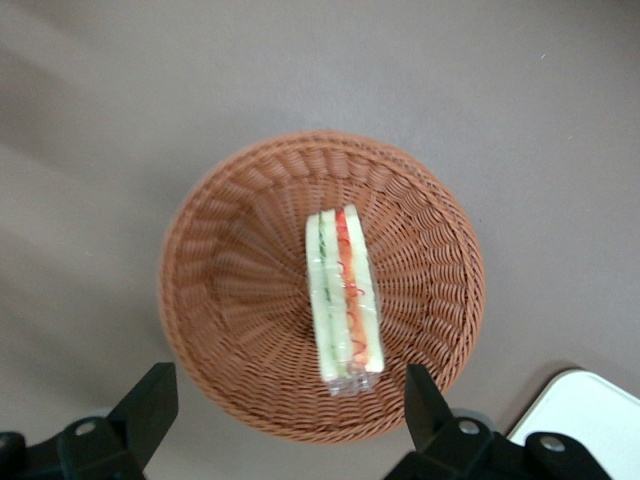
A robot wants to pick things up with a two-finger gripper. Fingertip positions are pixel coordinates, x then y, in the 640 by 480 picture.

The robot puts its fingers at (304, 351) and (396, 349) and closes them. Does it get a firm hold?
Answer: Yes

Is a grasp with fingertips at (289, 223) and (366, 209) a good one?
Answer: No

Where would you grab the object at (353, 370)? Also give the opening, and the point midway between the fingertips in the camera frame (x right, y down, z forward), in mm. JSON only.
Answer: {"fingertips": [[298, 342], [400, 344]], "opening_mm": 80, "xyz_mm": [21, 77, 304]}

